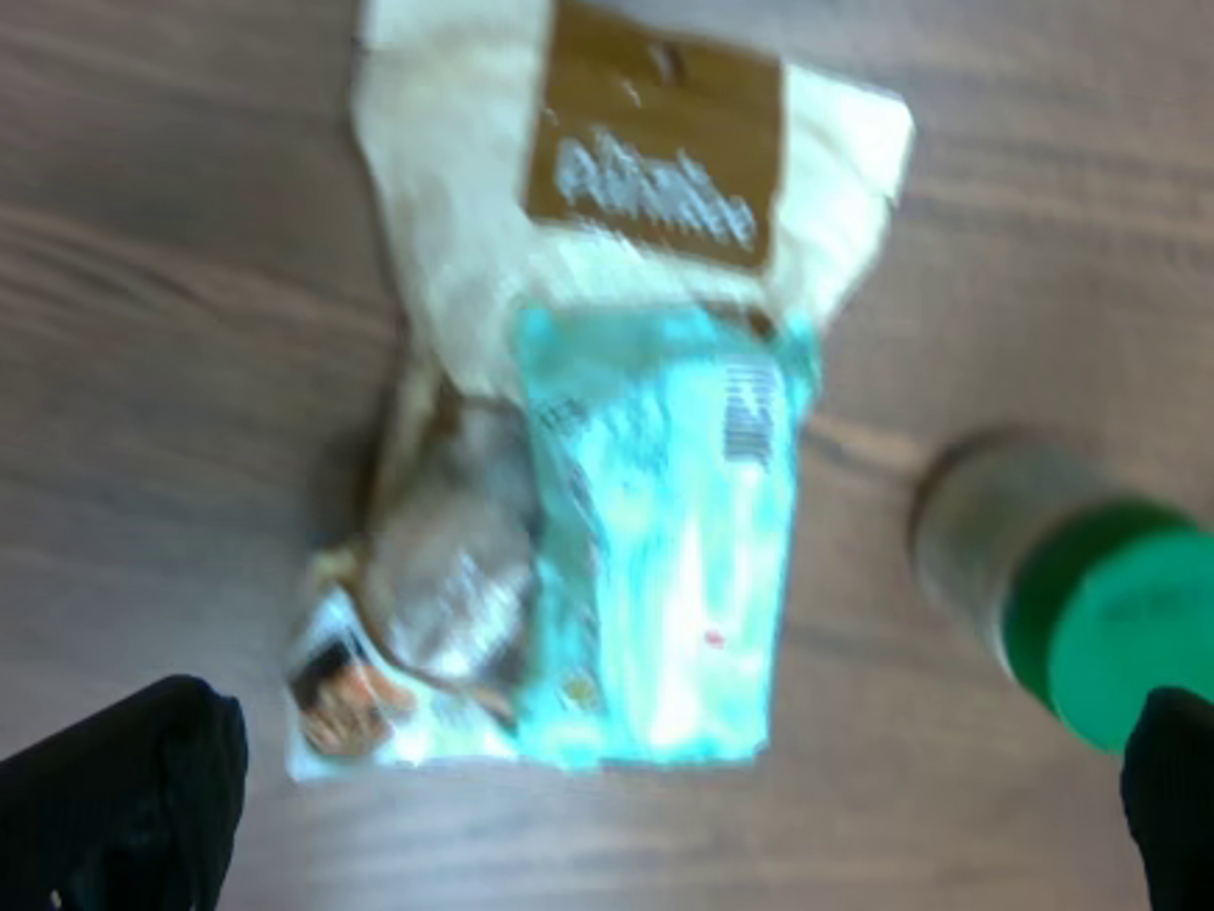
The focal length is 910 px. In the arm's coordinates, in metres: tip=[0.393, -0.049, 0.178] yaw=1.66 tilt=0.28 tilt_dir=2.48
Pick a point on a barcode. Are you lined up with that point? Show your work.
Barcode: pixel (753, 377)
Going straight down, the gripper lands at: (559, 424)
Gap right in the picture ≈ 0.049 m
Gap up in the picture ≈ 0.009 m
Picture right, in the arm's axes = (cos(yaw), sin(yaw)) = (cos(1.66), sin(1.66)) = (-0.089, 0.996)
Picture up, in the arm's axes = (-sin(yaw), cos(yaw)) = (-0.996, -0.089)
Move = gap right × picture right + gap up × picture up = 0.049 × (-0.089, 0.996) + 0.009 × (-0.996, -0.089) = (-0.013, 0.048) m
New position = tip + move = (0.393, -0.049) + (-0.013, 0.048) = (0.380, -0.001) m
Distance to move = √((-0.013)² + 0.048²) = 0.050 m
Lined up (within 0.02 m)? 0.050 ≥ 0.02, so no
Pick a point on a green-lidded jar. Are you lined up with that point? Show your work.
Green-lidded jar: pixel (1117, 603)
Going straight down, the gripper lands at: (559, 424)
Gap right in the picture ≈ 0.138 m
Gap up in the picture ≈ -0.047 m
Picture right, in the arm's axes = (cos(yaw), sin(yaw)) = (cos(1.66), sin(1.66)) = (-0.089, 0.996)
Picture up, in the arm's axes = (-sin(yaw), cos(yaw)) = (-0.996, -0.089)
Move = gap right × picture right + gap up × picture up = 0.138 × (-0.089, 0.996) + (-0.047) × (-0.996, -0.089) = (0.035, 0.142) m
New position = tip + move = (0.393, -0.049) + (0.035, 0.142) = (0.428, 0.093) m
Distance to move = √(0.035² + 0.142²) = 0.146 m
Lined up (within 0.02 m)? 0.146 ≥ 0.02, so no
